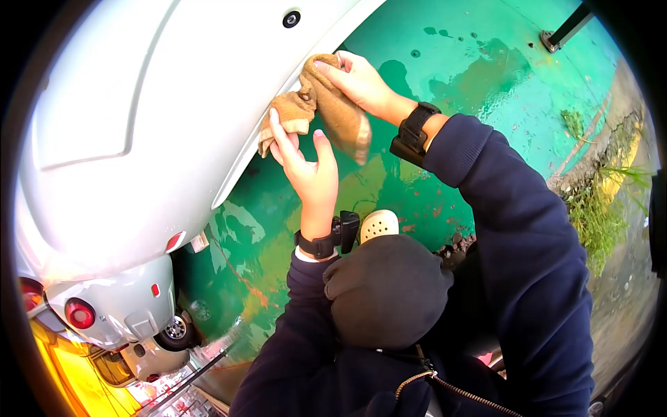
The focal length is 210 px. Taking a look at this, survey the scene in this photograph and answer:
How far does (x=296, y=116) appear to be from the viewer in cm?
21.3

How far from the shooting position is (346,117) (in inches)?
9.79

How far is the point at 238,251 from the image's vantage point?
891 millimetres

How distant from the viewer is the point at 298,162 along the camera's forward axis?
0.803ft

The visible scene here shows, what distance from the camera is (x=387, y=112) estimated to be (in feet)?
0.756

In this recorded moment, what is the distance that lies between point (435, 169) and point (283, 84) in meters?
0.209

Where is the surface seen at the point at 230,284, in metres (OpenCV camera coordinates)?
(-0.615, 0.340, 1.054)

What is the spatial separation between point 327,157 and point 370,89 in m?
0.102

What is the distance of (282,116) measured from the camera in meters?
0.222

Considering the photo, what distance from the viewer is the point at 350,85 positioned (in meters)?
0.223

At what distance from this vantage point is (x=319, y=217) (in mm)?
289

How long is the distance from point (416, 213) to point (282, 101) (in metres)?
0.448

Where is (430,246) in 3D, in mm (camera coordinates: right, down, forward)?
(251, 63, 556)

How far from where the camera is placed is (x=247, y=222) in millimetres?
811

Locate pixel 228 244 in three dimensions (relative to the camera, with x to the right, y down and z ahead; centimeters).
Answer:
(-53.3, 9.9, 91.3)

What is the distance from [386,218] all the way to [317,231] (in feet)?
0.907

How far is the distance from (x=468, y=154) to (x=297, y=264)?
0.277m

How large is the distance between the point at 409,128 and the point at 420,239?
0.402 m
